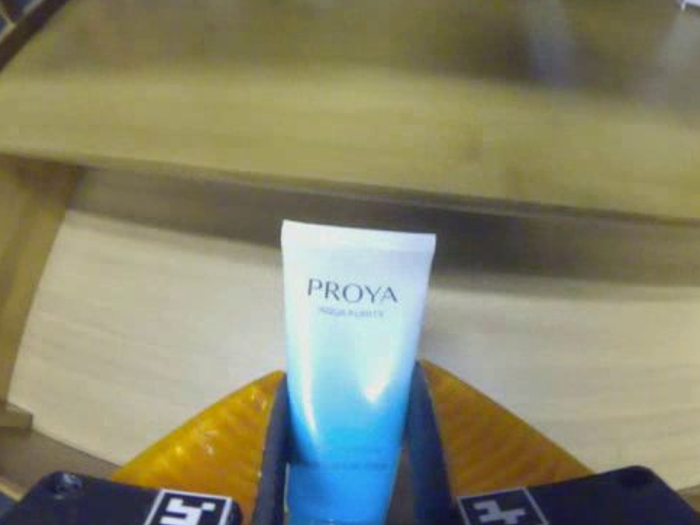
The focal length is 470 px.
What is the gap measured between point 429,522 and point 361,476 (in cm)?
5.5

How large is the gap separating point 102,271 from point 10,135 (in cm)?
12.6

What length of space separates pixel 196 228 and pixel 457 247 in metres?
0.17

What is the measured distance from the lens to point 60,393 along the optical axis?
258 mm

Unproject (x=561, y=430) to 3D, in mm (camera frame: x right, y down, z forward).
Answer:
(120, 117, 235)

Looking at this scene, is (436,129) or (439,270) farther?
(439,270)

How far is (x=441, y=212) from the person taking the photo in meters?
0.29

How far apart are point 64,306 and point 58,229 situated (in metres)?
0.07

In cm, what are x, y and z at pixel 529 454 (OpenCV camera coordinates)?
(3.9, 5.1, 9.0)

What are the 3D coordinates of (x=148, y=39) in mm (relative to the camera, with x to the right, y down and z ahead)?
(-121, -145, 225)

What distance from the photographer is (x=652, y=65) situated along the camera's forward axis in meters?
0.19

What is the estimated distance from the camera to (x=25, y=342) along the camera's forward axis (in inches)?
10.70

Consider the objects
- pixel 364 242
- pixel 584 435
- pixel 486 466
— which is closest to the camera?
pixel 486 466

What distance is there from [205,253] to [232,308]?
48 mm

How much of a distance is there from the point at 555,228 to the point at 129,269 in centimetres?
28.5

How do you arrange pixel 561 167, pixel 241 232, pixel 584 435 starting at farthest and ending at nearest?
pixel 241 232
pixel 584 435
pixel 561 167

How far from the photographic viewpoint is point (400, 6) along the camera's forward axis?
0.22 m

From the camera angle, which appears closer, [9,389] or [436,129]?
[436,129]

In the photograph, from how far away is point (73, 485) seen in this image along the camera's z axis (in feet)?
0.21

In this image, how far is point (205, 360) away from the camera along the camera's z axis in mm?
267

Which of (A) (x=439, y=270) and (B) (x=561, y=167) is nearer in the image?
(B) (x=561, y=167)

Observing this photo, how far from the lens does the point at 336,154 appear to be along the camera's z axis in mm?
179

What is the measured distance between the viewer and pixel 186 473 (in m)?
0.09
